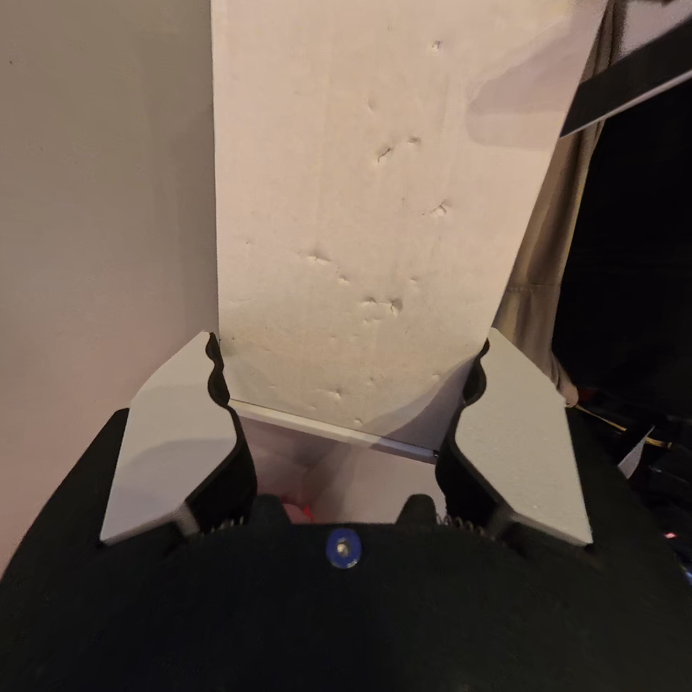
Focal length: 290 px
Operator: Which one is closer to the lens, point <10, 270> or the beige curtain at <543, 262>, in this image?
Robot: point <10, 270>
Operator: Tell me the distance from the viewpoint to point <167, 258>.
Robot: 13.9 centimetres
Operator: Give me the direct distance from the white mailer box lid at <337, 205> to the pale wall at <93, 224>.
Robot: 10.7 centimetres
